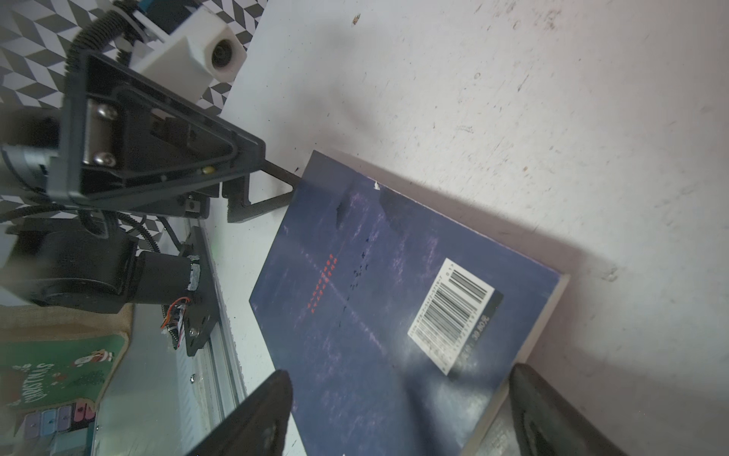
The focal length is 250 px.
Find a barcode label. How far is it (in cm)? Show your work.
Location: (459, 295)
Edges: (426, 353), (471, 273)
Size in pixels = sqrt((471 - 426)**2 + (353 - 273)**2) = 92 px
True size ~ 3.8 cm
Depth = focal length * true size / size in pixels = 250 * 3.8 / 92 = 10.3 cm
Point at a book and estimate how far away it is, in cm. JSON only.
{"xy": [401, 311], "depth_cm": 12.5}
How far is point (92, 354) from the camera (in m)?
0.487
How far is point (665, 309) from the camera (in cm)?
8.5
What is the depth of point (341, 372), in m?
0.142
